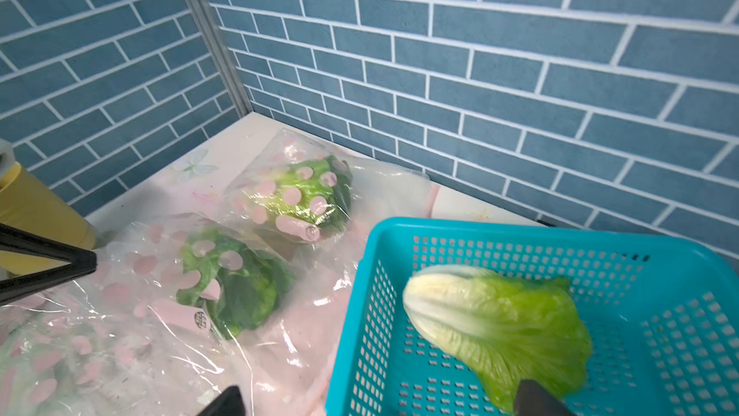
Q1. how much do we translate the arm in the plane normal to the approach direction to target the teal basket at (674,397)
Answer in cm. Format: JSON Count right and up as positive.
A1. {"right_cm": 29.9, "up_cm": -17.4}

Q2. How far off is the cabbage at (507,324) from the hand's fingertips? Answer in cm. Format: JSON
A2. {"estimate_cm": 21.9}

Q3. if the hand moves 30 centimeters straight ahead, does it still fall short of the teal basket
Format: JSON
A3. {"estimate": false}

